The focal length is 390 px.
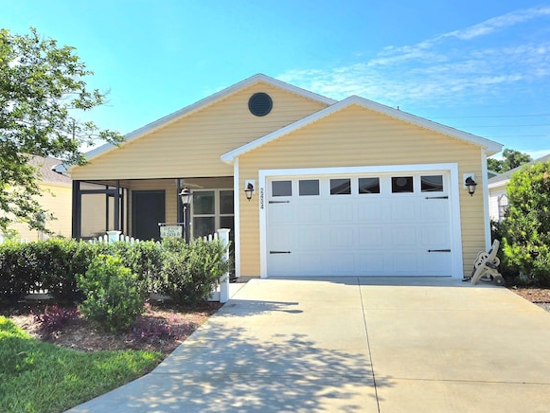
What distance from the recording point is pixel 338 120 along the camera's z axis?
9.40m

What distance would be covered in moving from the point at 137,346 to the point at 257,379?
5.78 feet

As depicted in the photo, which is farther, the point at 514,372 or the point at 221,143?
the point at 221,143

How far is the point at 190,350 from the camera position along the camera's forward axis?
175 inches

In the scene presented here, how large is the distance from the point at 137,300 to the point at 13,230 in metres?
2.46

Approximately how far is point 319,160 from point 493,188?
12.0 meters

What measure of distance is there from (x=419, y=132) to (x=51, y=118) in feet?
24.7

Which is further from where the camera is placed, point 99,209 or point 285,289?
point 99,209

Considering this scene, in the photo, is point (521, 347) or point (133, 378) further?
point (521, 347)

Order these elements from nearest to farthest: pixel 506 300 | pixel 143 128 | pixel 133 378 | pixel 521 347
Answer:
1. pixel 133 378
2. pixel 521 347
3. pixel 506 300
4. pixel 143 128

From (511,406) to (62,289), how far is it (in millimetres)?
6364

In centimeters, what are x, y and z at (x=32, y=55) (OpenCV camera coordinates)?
(-319, -198, 509)

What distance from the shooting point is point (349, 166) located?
929 centimetres

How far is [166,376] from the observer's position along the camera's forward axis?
3.68m

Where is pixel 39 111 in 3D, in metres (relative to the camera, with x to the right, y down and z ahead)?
(-3.11, -1.25, 5.10)

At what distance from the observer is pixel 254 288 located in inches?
319

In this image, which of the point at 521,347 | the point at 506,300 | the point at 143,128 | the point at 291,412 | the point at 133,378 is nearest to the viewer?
the point at 291,412

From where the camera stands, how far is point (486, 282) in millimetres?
8418

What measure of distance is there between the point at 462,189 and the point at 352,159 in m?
2.57

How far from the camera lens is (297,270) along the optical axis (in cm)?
949

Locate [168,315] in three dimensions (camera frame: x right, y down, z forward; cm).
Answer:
(-163, 167, 588)

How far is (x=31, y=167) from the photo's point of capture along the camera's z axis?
18.4ft

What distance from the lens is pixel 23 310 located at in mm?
6308
